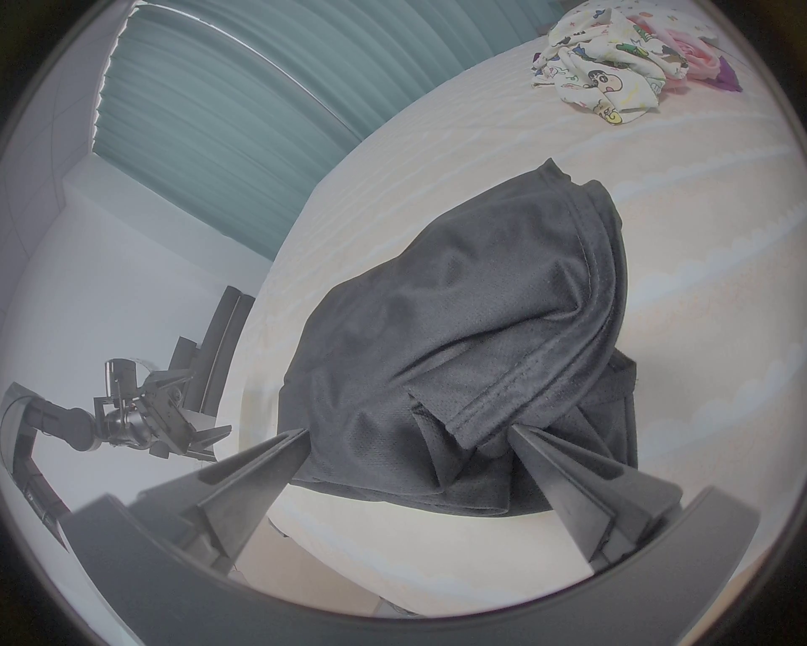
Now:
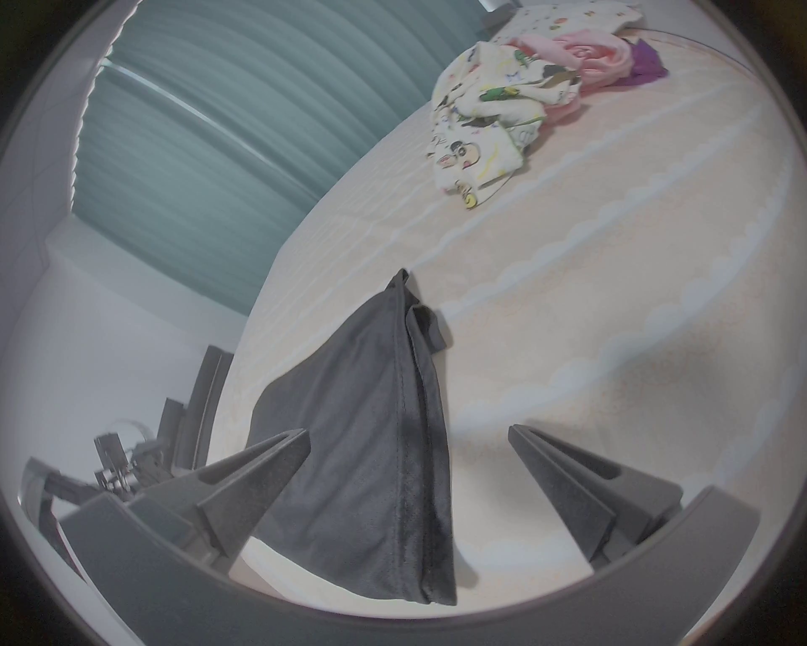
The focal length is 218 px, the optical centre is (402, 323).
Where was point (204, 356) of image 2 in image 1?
[222, 296]
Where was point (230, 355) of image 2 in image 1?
[249, 296]
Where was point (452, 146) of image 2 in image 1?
[588, 74]
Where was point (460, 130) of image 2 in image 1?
[594, 64]
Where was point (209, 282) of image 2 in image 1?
[236, 221]
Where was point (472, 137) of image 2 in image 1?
[611, 71]
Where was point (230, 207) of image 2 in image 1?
[266, 142]
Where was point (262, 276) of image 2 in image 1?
[291, 218]
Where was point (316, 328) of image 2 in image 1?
[415, 218]
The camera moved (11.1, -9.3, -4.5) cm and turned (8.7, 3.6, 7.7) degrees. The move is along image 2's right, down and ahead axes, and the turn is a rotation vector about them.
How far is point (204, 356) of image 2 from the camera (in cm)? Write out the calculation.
Match in image 1: (222, 296)
Lens distortion: too large to triangulate
Depth ≈ 166.5 cm
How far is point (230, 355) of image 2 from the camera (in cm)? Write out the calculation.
Match in image 1: (249, 296)
Lens distortion: too large to triangulate
Depth ≈ 185.0 cm
